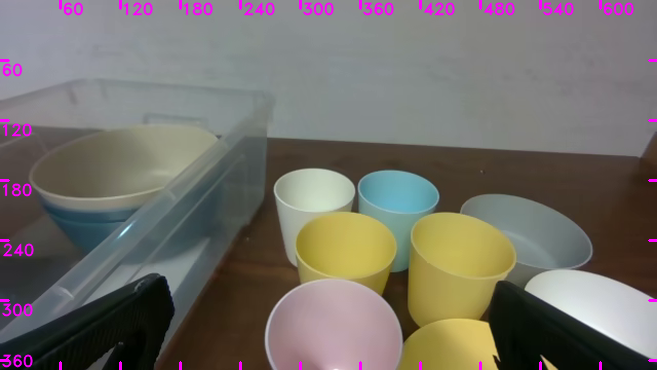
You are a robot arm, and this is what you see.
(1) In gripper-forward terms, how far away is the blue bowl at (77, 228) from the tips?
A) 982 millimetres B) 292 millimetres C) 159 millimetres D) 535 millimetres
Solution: C) 159 millimetres
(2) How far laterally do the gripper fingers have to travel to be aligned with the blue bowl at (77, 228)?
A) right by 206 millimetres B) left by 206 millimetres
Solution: B) left by 206 millimetres
